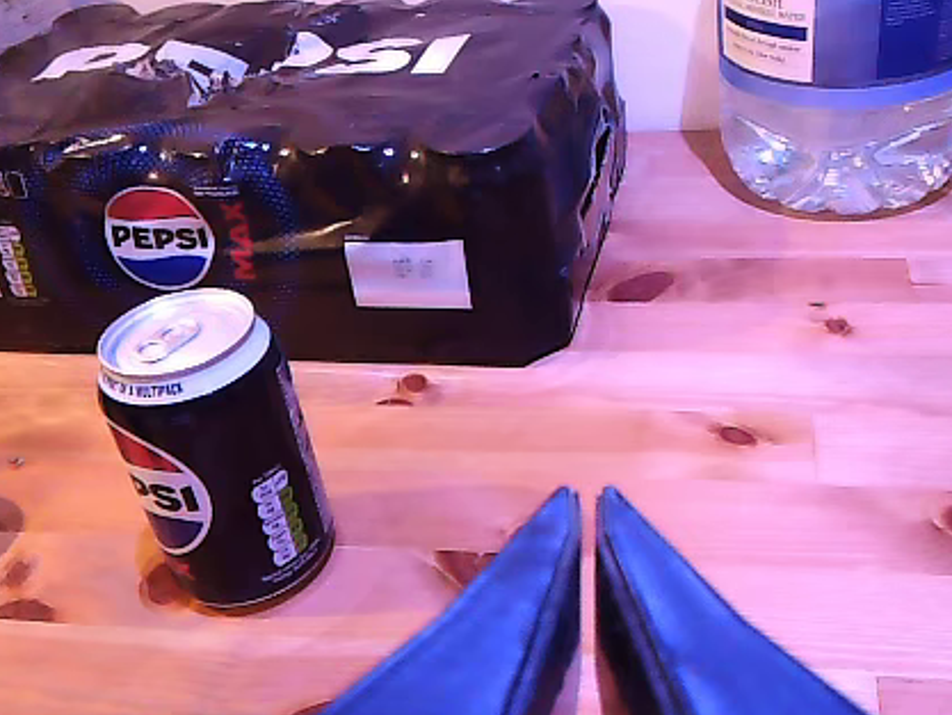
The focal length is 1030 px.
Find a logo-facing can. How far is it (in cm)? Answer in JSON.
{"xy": [218, 446], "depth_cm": 36.0}
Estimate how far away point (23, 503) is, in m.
0.472
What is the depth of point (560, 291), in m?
0.518
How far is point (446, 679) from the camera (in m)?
0.085
